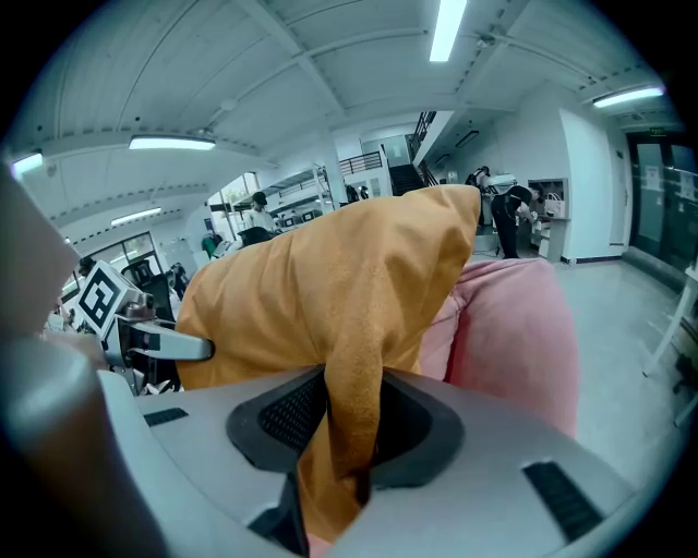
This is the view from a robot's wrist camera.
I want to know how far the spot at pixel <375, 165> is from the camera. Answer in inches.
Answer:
245.9
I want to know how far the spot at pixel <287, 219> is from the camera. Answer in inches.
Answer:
110.0
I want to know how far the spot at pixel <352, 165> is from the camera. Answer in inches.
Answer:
251.1
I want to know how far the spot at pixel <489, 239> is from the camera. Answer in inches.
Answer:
95.5
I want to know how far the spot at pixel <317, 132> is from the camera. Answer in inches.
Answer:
89.1
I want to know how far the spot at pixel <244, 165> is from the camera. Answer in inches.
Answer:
106.2
